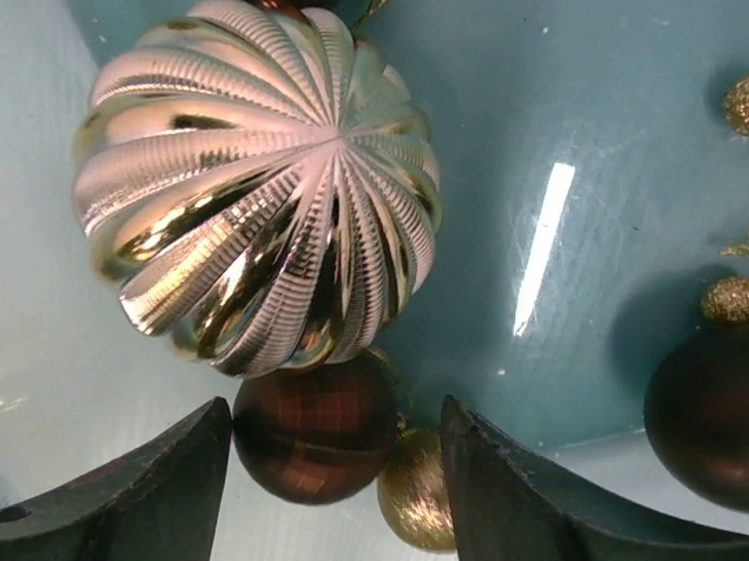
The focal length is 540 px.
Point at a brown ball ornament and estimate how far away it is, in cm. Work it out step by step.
Position in the image: (719, 394)
Edge pixels: (717, 329), (717, 503)
Size in the image = 503 - 329 = 174 px
Real size ~ 4.3 cm
Depth = focal length * real size / size in the image = 540 * 4.3 / 174 = 13.3 cm
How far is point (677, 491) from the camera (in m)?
0.182
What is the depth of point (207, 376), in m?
0.191
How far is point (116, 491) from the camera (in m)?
0.084
